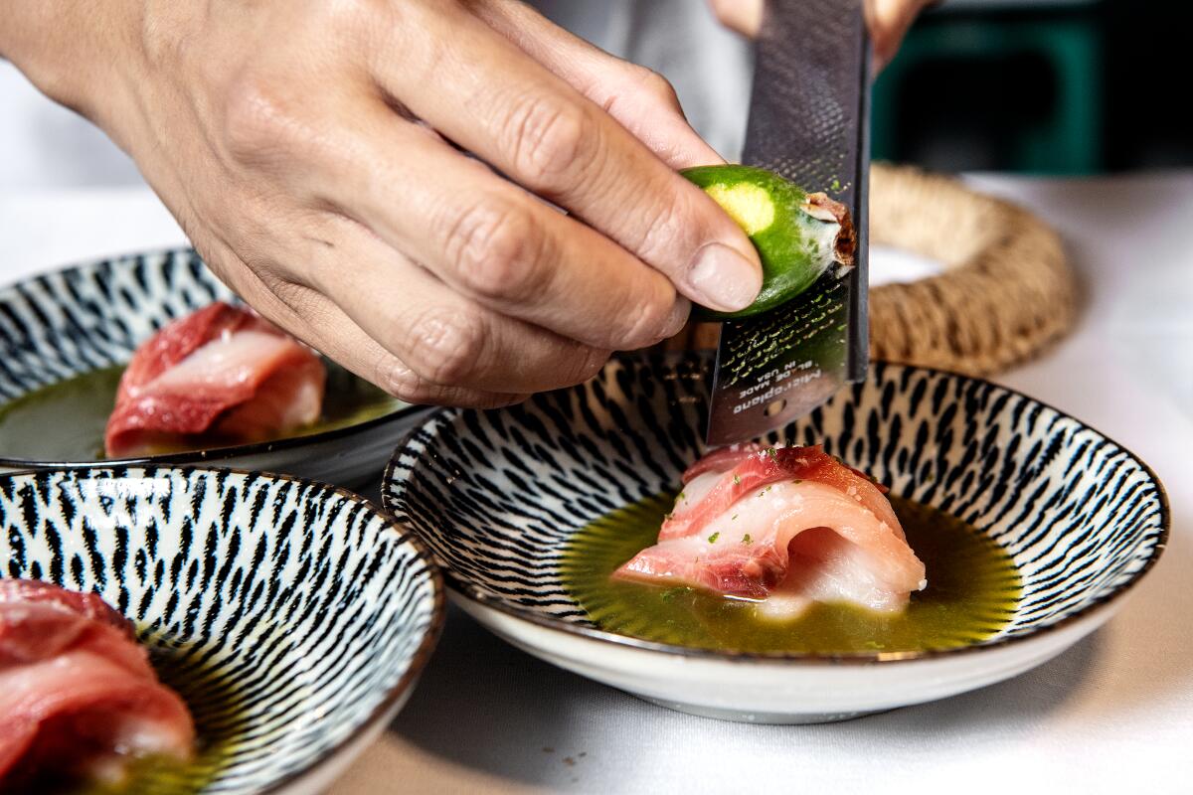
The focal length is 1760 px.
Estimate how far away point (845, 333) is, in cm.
33.5
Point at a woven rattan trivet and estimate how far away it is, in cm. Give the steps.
Location: (971, 288)
Endpoints: (670, 342), (1075, 281)
Span in the image = sqrt((1075 - 670)^2 + (342 - 281)^2) = 410 px
Actual span ≈ 11.3 cm
Depth = focal length * actual span / span in the image = 1760 * 11.3 / 410 = 48.5 cm
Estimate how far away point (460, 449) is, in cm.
38.5
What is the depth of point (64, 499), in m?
0.35
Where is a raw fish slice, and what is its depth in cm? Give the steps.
Location: (781, 534)
Endpoints: (664, 522), (911, 549)
Span in the image = sqrt((911 - 664)^2 + (549 - 522)^2) = 248 px
Actual span ≈ 4.9 cm
Depth = focal length * actual span / span in the image = 1760 * 4.9 / 248 = 34.8 cm
